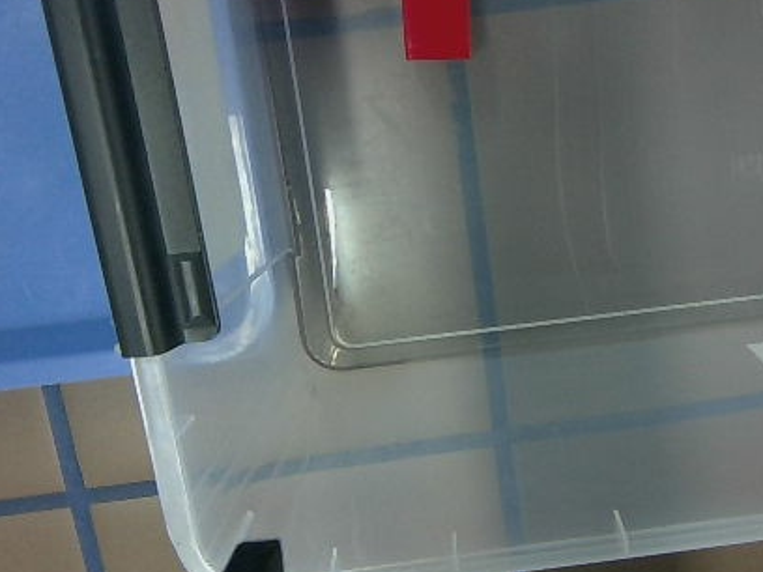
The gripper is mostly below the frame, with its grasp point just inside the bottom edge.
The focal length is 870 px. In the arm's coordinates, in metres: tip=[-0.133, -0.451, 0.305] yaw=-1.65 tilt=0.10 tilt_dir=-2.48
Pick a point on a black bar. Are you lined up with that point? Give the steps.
Black bar: at (107, 73)
Going straight down, the gripper lands at: (466, 249)
Error right in the image ≈ -0.117 m
Error up in the image ≈ 0.091 m
Image right, in the arm's axes = (cos(yaw), sin(yaw)) = (cos(-1.65), sin(-1.65)) = (-0.079, -0.997)
Image up, in the arm's axes = (-sin(yaw), cos(yaw)) = (0.997, -0.079)
Move = error right × image right + error up × image up = -0.117 × (-0.079, -0.997) + 0.091 × (0.997, -0.079) = (0.100, 0.109) m
Goal = tip + move = (-0.133, -0.451) + (0.100, 0.109) = (-0.033, -0.342) m
Distance to move = √(0.100² + 0.109²) = 0.148 m
Lined up (within 0.02 m)? 0.148 ≥ 0.02, so no
